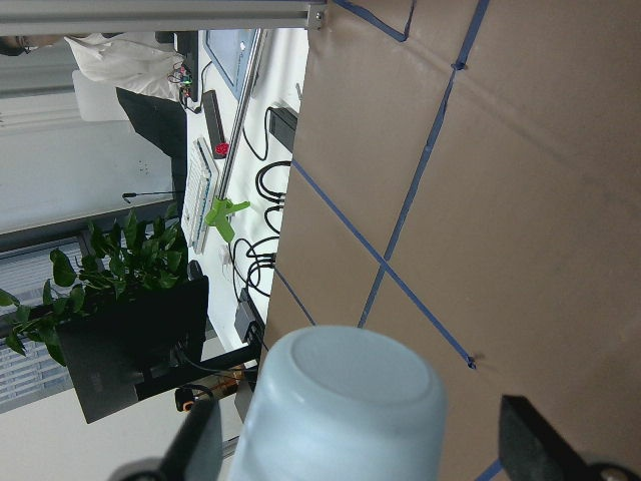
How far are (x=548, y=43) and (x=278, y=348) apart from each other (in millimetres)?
321

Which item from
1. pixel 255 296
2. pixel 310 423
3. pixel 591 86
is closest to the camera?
pixel 310 423

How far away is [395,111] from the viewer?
0.498 meters

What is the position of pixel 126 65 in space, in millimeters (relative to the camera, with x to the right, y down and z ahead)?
(-604, -540, 1435)

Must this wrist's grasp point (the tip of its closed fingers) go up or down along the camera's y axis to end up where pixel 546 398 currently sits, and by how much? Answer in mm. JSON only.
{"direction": "down", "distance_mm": 86}

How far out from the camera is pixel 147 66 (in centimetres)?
146.6

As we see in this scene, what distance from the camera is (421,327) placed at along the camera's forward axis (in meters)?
0.550

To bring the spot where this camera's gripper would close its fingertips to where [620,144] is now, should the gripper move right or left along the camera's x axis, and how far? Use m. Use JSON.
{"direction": "right", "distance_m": 0.193}

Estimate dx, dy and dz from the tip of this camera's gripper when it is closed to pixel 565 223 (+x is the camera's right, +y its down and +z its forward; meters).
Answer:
(0.179, -0.071, 0.206)

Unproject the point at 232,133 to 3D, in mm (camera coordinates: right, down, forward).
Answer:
(-171, -203, 887)

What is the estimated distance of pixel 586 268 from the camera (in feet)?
1.184

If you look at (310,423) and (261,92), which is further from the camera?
(261,92)

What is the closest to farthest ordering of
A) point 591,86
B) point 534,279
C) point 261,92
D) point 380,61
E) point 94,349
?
point 591,86, point 534,279, point 380,61, point 261,92, point 94,349

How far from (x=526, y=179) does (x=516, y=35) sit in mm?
114

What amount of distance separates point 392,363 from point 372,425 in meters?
0.024

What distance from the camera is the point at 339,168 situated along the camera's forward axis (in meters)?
0.613

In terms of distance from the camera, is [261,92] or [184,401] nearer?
[261,92]

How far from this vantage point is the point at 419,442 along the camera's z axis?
0.435ft

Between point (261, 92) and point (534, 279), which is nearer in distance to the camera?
point (534, 279)

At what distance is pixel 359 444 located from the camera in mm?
127

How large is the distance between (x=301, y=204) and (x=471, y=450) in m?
0.406

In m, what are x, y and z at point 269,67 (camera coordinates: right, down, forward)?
(-0.095, -0.313, 0.844)

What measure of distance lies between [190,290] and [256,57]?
0.512 m

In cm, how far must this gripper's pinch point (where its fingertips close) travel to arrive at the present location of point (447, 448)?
47.3

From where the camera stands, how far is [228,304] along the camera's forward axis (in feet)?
4.658

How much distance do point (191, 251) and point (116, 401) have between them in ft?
1.932

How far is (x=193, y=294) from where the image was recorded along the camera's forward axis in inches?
41.08
